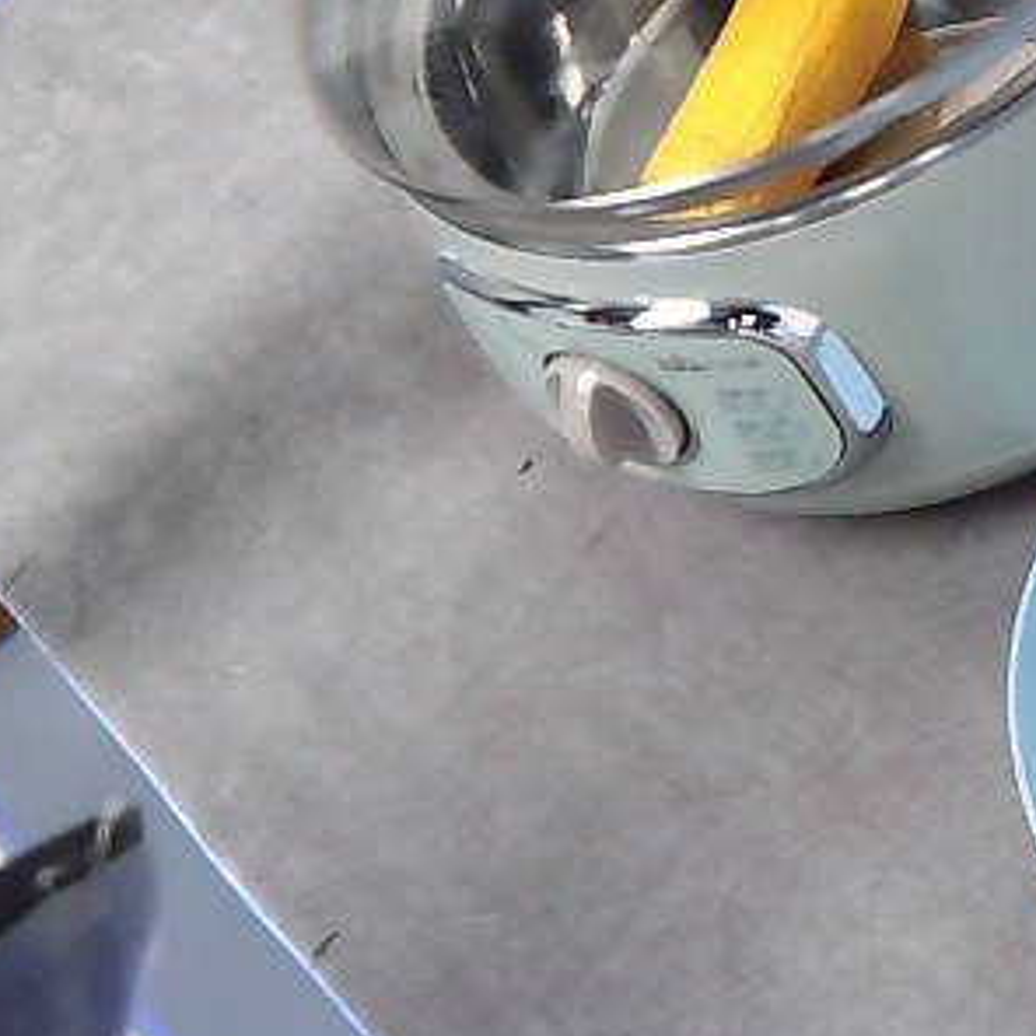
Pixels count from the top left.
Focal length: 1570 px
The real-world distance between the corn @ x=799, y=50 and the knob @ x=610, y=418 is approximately 11.8 centimeters.
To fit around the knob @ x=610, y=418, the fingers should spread 3.6 centimeters.
